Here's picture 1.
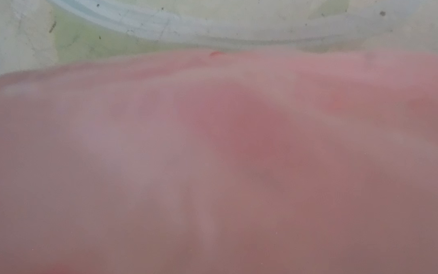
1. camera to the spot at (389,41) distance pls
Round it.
13 cm
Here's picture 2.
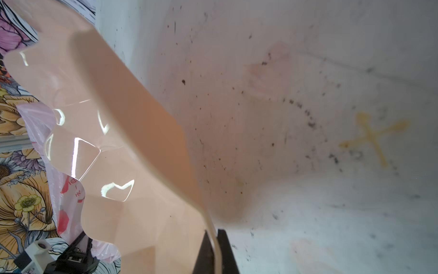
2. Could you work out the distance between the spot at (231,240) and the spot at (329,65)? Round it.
17 cm
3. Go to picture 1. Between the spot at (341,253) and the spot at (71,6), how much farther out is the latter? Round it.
9 cm
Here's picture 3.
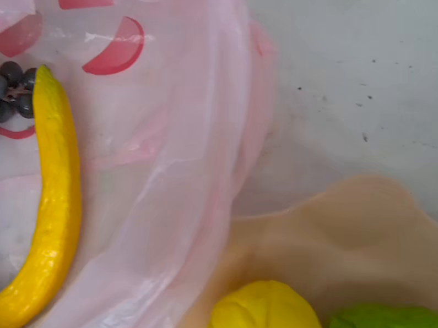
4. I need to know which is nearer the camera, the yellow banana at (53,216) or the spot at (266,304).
the spot at (266,304)
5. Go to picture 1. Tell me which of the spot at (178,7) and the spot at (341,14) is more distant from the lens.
the spot at (178,7)
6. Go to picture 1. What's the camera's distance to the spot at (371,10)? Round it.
13 cm
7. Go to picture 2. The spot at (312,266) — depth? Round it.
11 cm
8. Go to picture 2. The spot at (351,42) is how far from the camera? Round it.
8 cm
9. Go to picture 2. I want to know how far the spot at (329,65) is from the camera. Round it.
9 cm
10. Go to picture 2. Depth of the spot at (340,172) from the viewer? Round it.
9 cm
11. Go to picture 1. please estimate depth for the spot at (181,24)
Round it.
17 cm
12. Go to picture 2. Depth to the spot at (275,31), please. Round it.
11 cm
